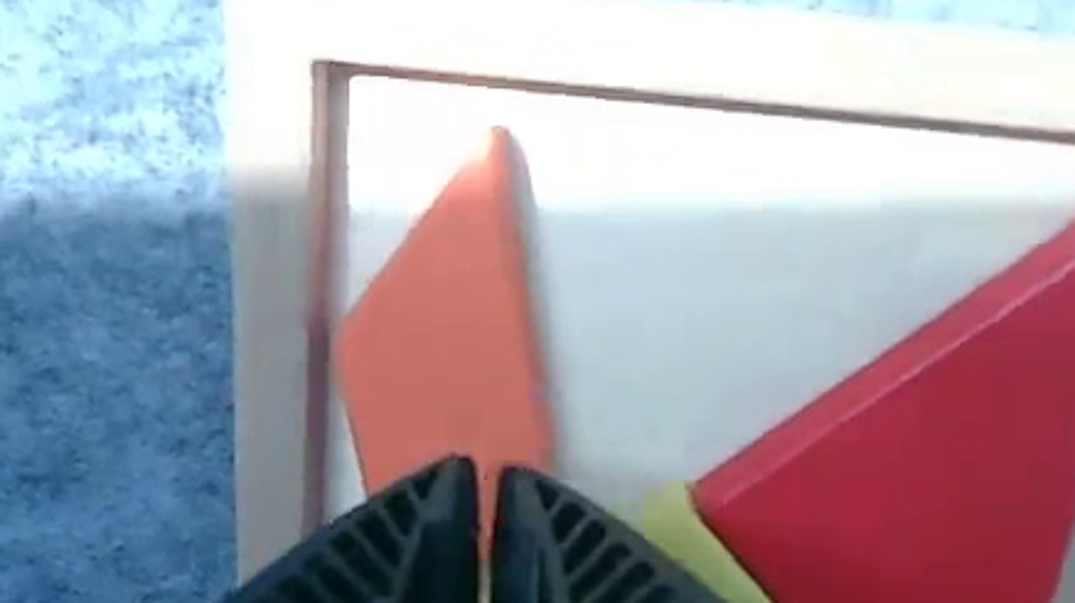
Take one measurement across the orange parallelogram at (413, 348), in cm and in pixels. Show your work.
True size ≈ 2.7 cm
Edge pixels: (337, 357), (535, 334)
Apparent size = √((535 - 337)² + (357 - 334)²) = 199 px
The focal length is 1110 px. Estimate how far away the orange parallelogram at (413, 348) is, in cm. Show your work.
Depth = focal length · true size / apparent size = 1110 · 2.7 / 199 = 15.1 cm
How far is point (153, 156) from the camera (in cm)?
14.5
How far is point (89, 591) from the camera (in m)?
0.170
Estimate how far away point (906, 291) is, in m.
0.142
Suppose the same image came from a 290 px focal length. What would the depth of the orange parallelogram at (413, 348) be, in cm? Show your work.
Depth = focal length · true size / apparent size = 290 · 2.7 / 199 = 3.9 cm
